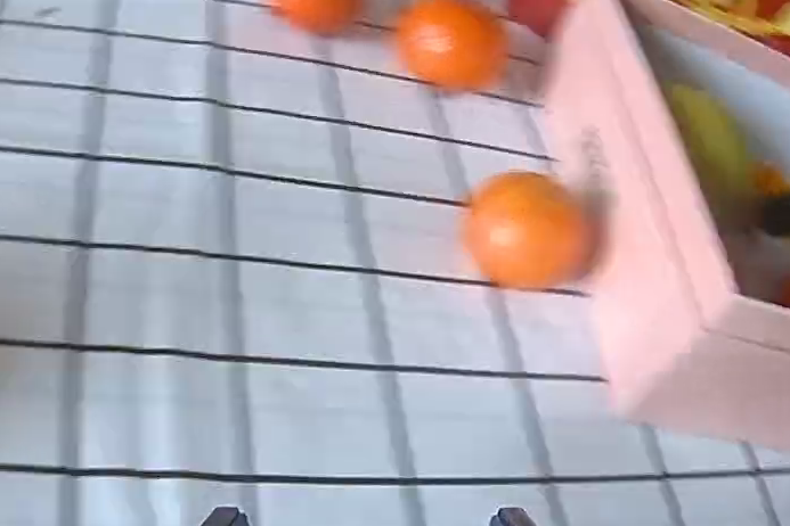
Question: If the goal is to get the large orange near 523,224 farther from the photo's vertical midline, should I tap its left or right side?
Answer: Left

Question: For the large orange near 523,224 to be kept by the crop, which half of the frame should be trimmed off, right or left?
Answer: Left

